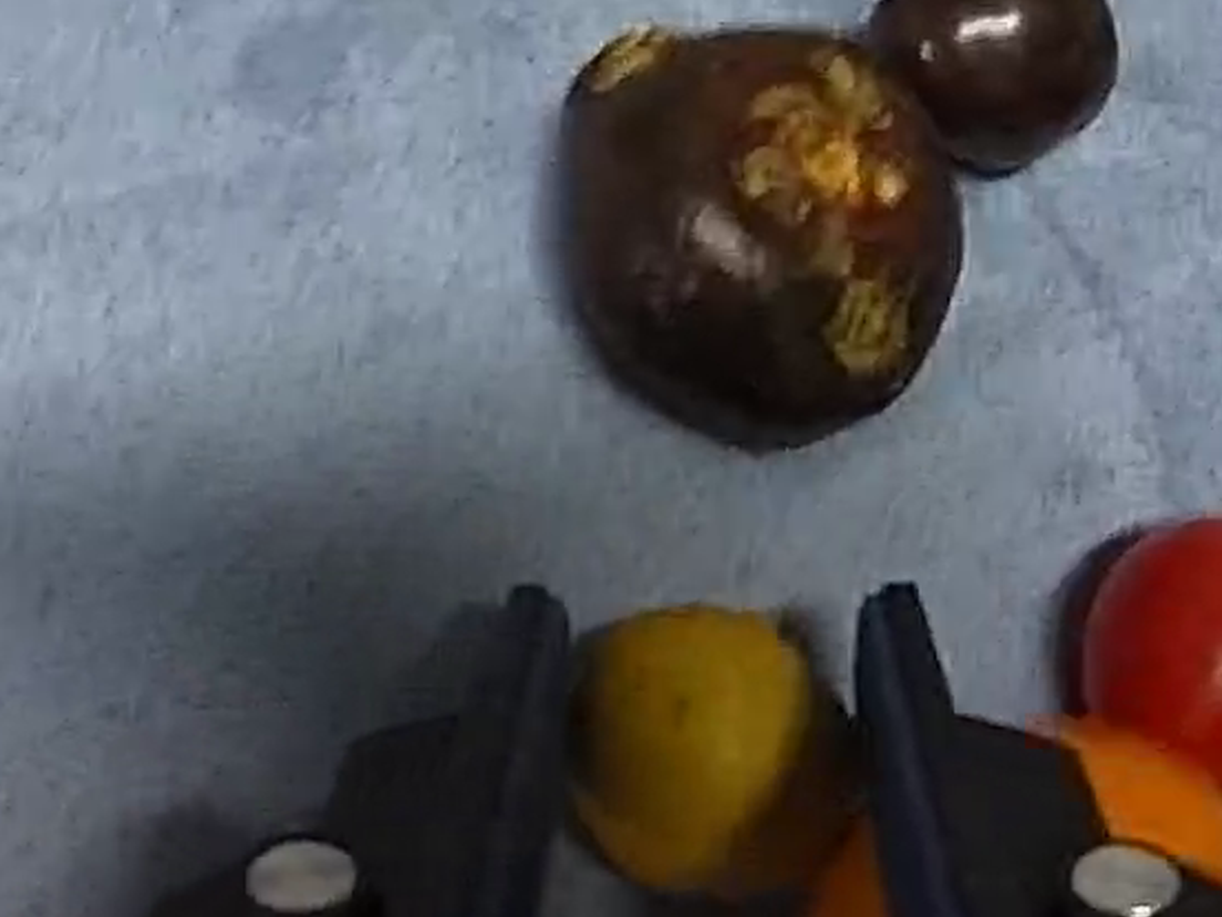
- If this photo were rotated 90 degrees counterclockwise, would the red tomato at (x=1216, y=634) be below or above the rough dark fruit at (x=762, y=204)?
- above
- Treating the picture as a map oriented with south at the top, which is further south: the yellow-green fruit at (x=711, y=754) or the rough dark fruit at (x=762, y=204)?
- the rough dark fruit
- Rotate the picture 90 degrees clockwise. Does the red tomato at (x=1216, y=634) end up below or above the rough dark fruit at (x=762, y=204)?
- below
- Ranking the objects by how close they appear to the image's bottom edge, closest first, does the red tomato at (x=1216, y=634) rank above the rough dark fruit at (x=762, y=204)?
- yes
